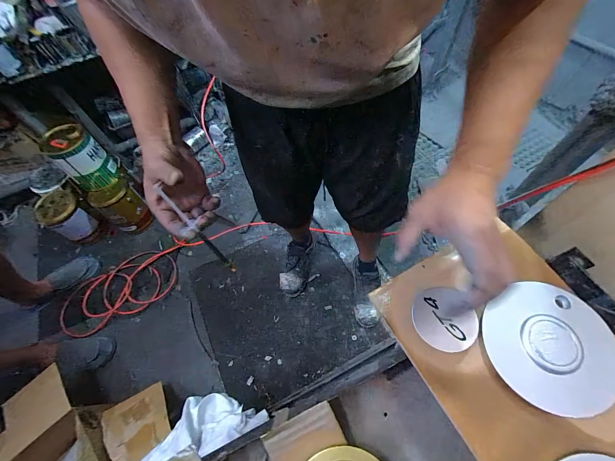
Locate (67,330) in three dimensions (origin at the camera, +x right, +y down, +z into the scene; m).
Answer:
(-0.897, 0.376, 1.037)

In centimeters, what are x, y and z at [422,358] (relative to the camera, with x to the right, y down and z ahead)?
(14.0, 15.6, 33.7)

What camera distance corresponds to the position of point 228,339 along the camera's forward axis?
1.03 m

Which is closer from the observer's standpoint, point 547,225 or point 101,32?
point 101,32

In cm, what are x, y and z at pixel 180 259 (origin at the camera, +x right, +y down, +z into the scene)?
(-54.6, 12.3, 119.2)

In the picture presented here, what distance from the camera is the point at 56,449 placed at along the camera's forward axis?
905 millimetres

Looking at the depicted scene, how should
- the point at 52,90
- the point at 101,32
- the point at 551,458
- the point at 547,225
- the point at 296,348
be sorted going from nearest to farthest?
the point at 551,458 → the point at 101,32 → the point at 547,225 → the point at 296,348 → the point at 52,90

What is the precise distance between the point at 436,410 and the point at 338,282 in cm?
75.3

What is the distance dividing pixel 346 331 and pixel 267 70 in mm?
925

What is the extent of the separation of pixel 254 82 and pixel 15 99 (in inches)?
51.52

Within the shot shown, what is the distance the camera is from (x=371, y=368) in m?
0.37

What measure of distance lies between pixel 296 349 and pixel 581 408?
82.3cm

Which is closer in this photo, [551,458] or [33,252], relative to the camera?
[551,458]

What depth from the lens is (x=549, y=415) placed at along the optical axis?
0.30 m

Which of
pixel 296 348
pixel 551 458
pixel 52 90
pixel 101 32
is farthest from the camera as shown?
pixel 52 90

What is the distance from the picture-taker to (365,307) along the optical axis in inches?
39.43

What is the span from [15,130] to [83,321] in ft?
2.80

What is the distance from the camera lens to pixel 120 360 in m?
0.98

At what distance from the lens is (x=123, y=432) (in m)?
0.78

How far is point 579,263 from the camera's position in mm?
375

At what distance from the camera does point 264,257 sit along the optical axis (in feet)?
3.91

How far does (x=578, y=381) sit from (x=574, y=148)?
74.1 centimetres

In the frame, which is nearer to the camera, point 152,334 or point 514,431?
point 514,431
